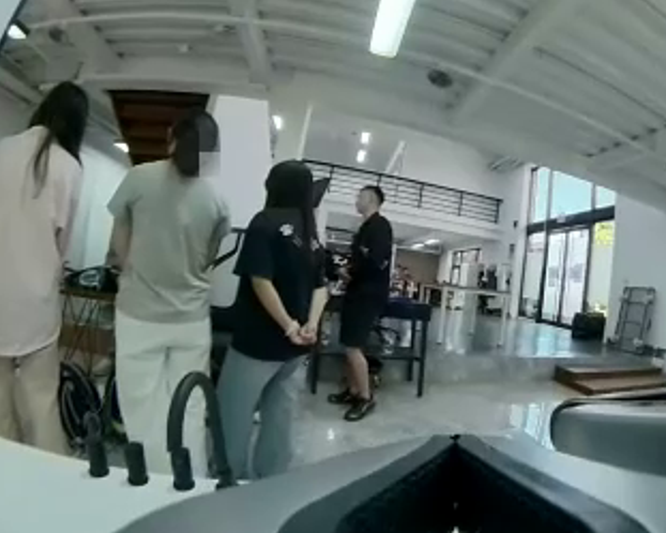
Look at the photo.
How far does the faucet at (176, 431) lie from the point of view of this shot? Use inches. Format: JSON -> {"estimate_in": 17.4}
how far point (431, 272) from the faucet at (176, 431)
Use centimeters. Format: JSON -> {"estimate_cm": 524.6}
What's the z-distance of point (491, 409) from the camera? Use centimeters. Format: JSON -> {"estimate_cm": 227.4}
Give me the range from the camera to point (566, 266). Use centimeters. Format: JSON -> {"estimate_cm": 413.6}
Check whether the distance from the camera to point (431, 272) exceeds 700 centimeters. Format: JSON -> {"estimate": false}
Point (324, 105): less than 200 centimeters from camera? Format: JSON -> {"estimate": false}
